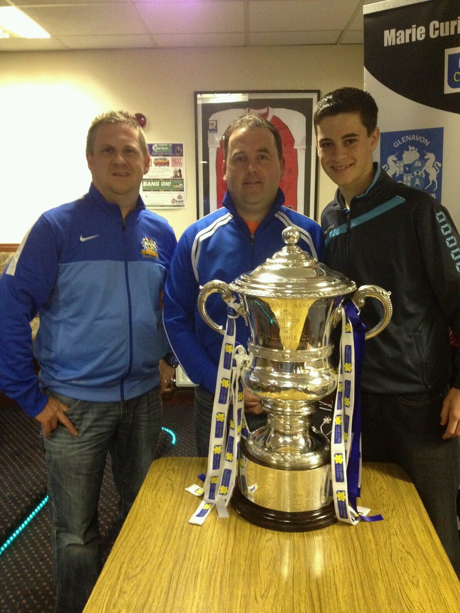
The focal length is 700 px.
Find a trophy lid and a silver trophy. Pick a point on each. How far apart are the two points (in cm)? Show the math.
Trophy lid: at (292, 275), depth ≈ 147.1 cm
Silver trophy: at (289, 382), depth ≈ 149.0 cm
Difference in the image plane ≈ 22.6 cm
Depth difference = 149.0 - 147.1 = 1.9 cm
Distance = √(difference in the image plane² + depth difference²) = √(22.6² + 1.9²) = 22.7 cm
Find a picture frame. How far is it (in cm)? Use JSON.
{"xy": [289, 129], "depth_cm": 386.6}
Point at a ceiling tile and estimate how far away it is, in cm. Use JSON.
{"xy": [87, 19], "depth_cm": 327.0}
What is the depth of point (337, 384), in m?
1.538
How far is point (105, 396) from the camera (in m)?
2.012
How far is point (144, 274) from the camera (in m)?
2.047
